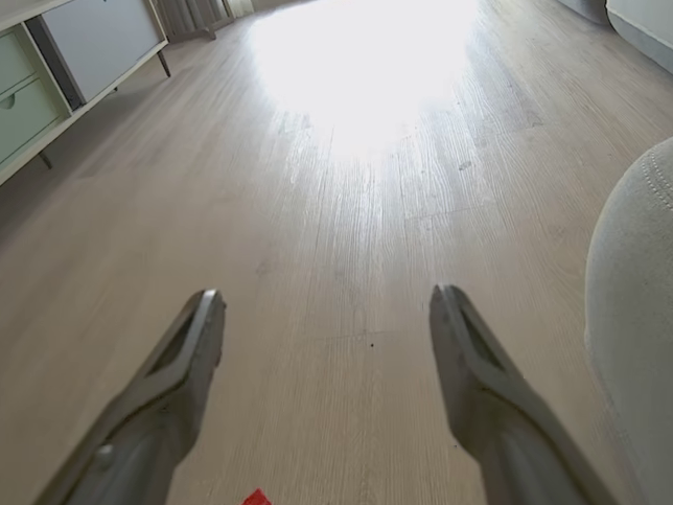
Please report the distance between the lens and the spot at pixel [570, 18]. Roughly is fine.
Answer:
roughly 1.7 meters
Tell me the depth offset from the spot at pixel [368, 179] to the spot at pixel [146, 134]. Roughly is fine.
Answer:
roughly 0.7 meters
For my depth test, please say which of the spot at pixel [426, 184] and the spot at pixel [484, 110] is the farther object.
Answer:
the spot at pixel [484, 110]
At what distance from the camera does the spot at pixel [465, 168] appear? Roughly is fine.
Answer:
roughly 1.1 meters
How much distance separates the camera from the spot at pixel [281, 189]? Roughly is fine.
Answer:
roughly 1.3 meters
